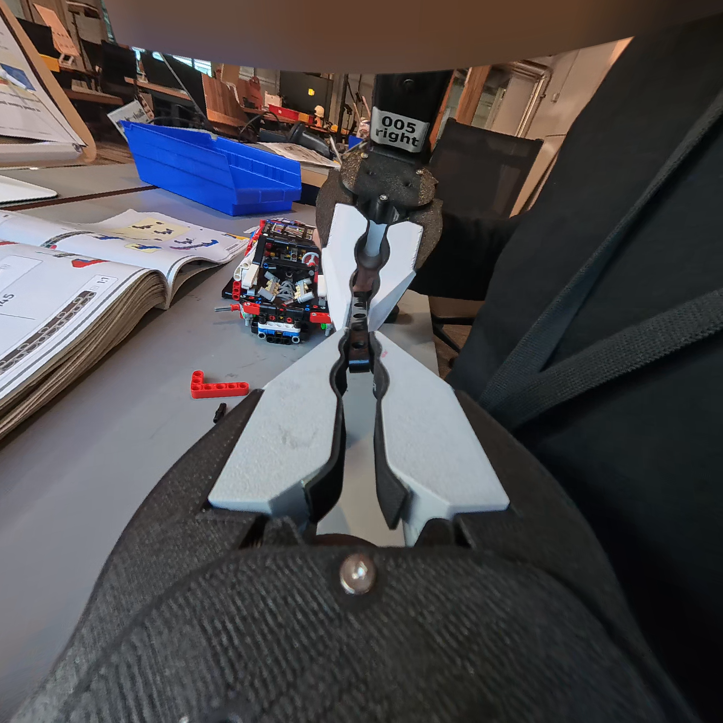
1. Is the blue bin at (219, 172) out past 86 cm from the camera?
no
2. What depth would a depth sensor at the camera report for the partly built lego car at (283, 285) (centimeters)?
33.0 cm
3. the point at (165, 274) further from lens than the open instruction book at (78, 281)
yes
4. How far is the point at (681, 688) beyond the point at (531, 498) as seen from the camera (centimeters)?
4.8 cm
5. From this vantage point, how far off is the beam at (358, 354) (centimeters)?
12.9 cm
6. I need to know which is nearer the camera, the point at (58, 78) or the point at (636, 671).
the point at (636, 671)
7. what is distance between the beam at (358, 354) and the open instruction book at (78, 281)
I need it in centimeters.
24.9 cm
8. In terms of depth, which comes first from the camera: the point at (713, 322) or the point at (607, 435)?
the point at (713, 322)
